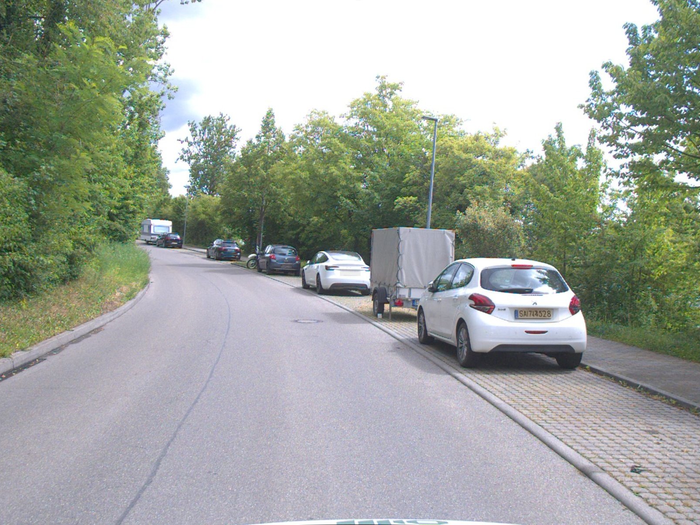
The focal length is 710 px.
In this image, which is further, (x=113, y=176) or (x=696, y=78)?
(x=113, y=176)

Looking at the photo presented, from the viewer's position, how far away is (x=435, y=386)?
8.52 metres

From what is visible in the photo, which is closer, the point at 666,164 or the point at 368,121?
the point at 666,164

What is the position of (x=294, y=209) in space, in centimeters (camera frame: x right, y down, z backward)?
(-358, -327, -4573)

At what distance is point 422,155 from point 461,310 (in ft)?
70.1

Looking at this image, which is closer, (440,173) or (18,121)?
(18,121)

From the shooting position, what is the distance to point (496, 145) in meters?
27.6

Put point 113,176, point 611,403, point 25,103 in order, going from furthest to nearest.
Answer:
point 113,176 → point 25,103 → point 611,403

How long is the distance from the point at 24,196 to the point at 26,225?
53cm

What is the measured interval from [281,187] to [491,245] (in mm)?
22961

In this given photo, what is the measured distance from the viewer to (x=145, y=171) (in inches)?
1479

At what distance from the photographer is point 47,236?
13.4 m

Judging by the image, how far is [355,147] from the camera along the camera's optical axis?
3687 cm

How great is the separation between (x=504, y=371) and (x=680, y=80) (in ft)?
24.2

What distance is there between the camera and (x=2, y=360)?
9132mm

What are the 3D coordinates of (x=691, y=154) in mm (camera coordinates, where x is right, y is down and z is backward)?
(6384, -1928, -13120)

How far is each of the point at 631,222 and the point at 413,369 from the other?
8983mm

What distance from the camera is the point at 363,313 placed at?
17358 millimetres

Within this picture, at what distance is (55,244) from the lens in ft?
41.8

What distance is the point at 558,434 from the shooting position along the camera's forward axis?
19.7ft

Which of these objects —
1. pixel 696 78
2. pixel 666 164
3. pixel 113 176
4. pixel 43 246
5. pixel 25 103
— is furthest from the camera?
pixel 113 176

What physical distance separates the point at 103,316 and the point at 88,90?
15.8ft

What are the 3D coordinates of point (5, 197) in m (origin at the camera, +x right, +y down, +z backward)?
(-5.25, -0.94, -10.78)
